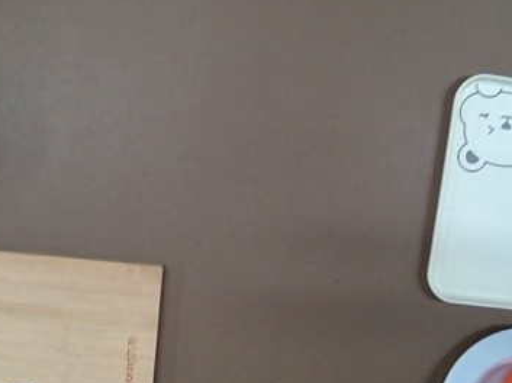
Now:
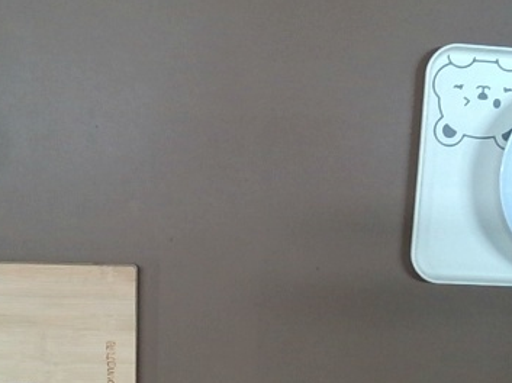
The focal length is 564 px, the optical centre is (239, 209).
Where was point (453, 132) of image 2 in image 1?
[475, 159]
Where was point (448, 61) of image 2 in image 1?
[476, 90]
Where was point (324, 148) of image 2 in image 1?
[351, 165]
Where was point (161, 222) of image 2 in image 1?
[190, 225]
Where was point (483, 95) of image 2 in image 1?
[507, 125]
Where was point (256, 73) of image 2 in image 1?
[291, 88]
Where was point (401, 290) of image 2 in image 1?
[415, 307]
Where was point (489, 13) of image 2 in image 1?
out of view
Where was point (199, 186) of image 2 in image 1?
[229, 193]
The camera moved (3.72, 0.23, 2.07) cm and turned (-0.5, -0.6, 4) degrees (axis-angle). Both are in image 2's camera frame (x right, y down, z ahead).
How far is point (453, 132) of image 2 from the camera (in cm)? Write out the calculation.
Same point in image 1: (475, 159)
Lens distortion: small
Corrected for the turn = (475, 159) rotated by (0.5, 0.6, -4) degrees = (478, 137)
Shift in x = 478 − 453 = 25 px
Pixels from centre = 478 − 239 = 239 px
Depth = (focal length × move right − pixels from centre × move ahead) ÷ shift = (564 × 3.72 − 239 × 2.07) ÷ 25 = (2098.08 − 494.73) ÷ 25 = 1603.35 ÷ 25 = 64.1 cm
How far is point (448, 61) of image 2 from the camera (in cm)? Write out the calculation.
Same point in image 1: (476, 90)
Lens distortion: small
Corrected for the turn = (476, 90) rotated by (0.5, 0.6, -4) degrees = (474, 68)
Shift in x = 474 − 448 = 26 px
Pixels from centre = 474 − 239 = 235 px
Depth = (focal length × move right − pixels from centre × move ahead) ÷ shift = (564 × 3.72 − 235 × 2.07) ÷ 26 = (2098.08 − 486.45) ÷ 26 = 1611.63 ÷ 26 = 62.0 cm
